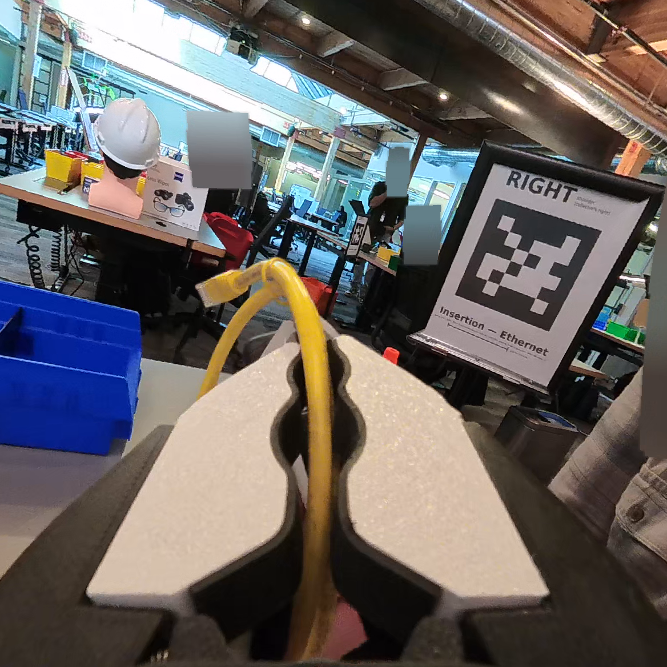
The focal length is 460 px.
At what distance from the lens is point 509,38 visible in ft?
13.081

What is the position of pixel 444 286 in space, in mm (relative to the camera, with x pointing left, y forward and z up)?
(-176, 759, 69)

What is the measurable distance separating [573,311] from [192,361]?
2.268 meters

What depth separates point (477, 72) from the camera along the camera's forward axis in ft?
15.138

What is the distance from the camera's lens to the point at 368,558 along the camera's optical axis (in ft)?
0.213

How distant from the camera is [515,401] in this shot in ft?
13.920

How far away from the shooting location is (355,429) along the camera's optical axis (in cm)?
9.3

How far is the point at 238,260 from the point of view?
8.343 feet

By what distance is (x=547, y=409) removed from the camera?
438.6cm

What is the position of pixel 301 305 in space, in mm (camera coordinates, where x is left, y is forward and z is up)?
(9, 124, 6)

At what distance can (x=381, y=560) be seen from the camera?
0.064 meters

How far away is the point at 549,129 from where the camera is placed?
16.859 feet

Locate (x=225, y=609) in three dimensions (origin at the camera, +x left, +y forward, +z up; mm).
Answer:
(16, 62, -40)
